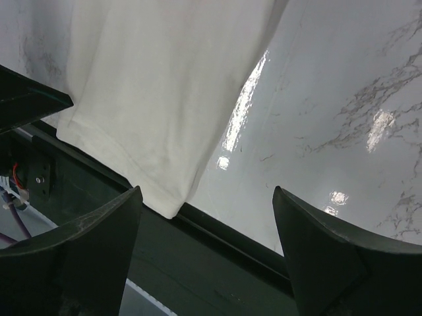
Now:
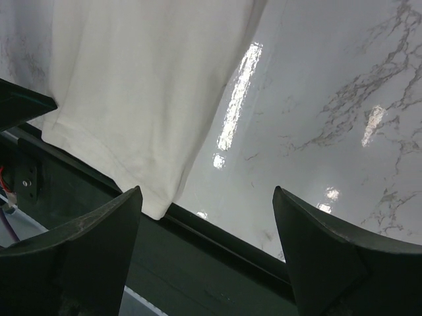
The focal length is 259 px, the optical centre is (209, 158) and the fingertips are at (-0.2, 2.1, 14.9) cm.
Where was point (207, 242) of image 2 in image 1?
[219, 242]
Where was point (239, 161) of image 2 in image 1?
[254, 162]
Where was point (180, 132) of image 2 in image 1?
[195, 132]
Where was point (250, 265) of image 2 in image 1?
[260, 266]
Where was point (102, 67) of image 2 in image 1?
[119, 66]
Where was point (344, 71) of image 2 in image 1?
[363, 73]
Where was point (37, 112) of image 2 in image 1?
[54, 109]
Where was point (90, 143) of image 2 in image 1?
[104, 142]
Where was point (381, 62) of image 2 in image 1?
[401, 65]
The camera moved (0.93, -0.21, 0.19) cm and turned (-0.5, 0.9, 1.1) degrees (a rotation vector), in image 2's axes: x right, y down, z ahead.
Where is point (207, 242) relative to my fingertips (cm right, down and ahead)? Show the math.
Same point in image 1: (219, 242)
Lens distortion: small
With the camera's turn undone = (219, 242) rotated by (0.5, -0.9, -1.1) degrees = (216, 239)
Disparity in x = 216 - 207 = 9 px, too small to triangulate
Depth by eye ≈ 25.7 cm
Right of the camera = (x - centre x) * depth / focal length = (207 - 209) * 25.7 / 259 = -0.2 cm
Down from the camera = (y - centre y) * depth / focal length = (242 - 158) * 25.7 / 259 = 8.3 cm
From the fingertips = (right, down, depth) - fingertips = (-0.2, 8.3, 25.7) - (-0.2, 2.1, 14.9) = (0.0, 6.2, 10.8) cm
If I closed now, would that point be between the fingertips? no
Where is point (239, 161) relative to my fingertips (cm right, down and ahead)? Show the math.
Same point in image 1: (254, 162)
Lens distortion: small
With the camera's turn undone = (254, 162) rotated by (0.5, -0.9, -1.1) degrees = (250, 159)
Disparity in x = 250 - 239 = 11 px
Pixels from centre = 250 - 209 = 41 px
Depth = (focal length * move right - pixels from centre * move ahead) / disparity = (259 * 0.93 - 41 * 0.19) / 11 = (240.87 - 7.79) / 11 = 233.08 / 11 = 21.2 cm
Right of the camera = (x - centre x) * depth / focal length = (239 - 209) * 21.2 / 259 = 2.5 cm
Down from the camera = (y - centre y) * depth / focal length = (161 - 158) * 21.2 / 259 = 0.2 cm
From the fingertips = (right, down, depth) - fingertips = (2.5, 0.2, 21.2) - (-0.2, 2.1, 14.9) = (2.7, -1.9, 6.3) cm
If I closed now, would that point be between the fingertips? no
